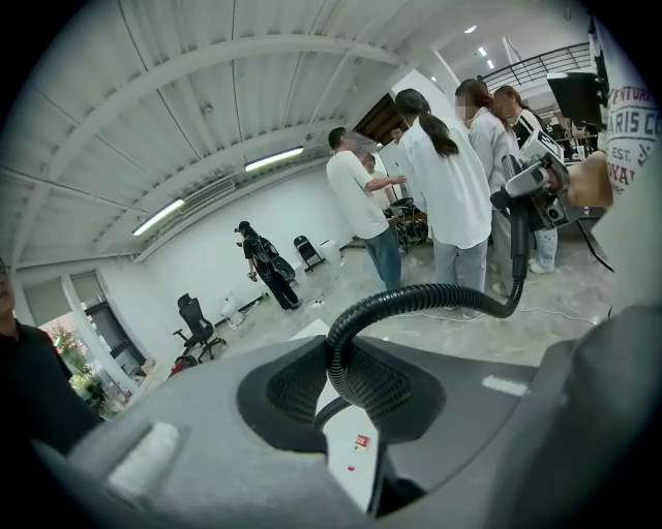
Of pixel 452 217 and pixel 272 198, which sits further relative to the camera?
pixel 272 198

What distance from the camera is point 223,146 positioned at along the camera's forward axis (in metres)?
1.767

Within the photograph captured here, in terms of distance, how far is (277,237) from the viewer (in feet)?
11.961

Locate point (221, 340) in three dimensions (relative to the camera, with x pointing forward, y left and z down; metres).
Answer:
(2.349, 2.017, 1.470)

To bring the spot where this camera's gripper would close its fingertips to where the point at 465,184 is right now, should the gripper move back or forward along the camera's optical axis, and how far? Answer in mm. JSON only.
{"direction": "forward", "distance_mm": 461}

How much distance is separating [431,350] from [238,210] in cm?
409.0

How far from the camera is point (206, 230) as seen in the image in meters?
2.933

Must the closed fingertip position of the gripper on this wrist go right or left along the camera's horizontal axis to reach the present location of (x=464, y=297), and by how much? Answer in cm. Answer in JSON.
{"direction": "right", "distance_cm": 7.0}

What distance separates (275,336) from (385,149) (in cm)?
463.7

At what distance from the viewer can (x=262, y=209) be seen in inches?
134.82

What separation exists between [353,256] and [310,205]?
1751mm

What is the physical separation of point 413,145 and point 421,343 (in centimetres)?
130.9

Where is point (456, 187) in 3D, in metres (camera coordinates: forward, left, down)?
(0.591, -0.603, -0.355)

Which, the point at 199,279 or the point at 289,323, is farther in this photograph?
the point at 199,279

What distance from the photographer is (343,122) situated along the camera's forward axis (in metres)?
2.529

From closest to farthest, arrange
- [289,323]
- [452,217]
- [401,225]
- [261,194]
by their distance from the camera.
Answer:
[452,217] → [289,323] → [401,225] → [261,194]

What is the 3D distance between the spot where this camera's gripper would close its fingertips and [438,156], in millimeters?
888

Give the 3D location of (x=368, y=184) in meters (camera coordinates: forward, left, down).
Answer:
(1.158, -0.300, -0.616)

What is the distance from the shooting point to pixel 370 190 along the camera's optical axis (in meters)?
1.198

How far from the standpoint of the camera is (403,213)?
168.0 cm

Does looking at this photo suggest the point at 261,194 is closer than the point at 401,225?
No

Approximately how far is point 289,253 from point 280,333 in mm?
2181

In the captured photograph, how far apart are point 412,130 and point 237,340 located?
336.5 centimetres

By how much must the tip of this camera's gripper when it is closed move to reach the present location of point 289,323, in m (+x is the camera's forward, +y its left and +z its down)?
(2.046, 0.627, 0.873)

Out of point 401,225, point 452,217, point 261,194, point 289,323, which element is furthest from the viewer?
point 261,194

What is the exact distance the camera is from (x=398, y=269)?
1.489m

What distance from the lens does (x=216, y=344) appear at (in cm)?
244.1
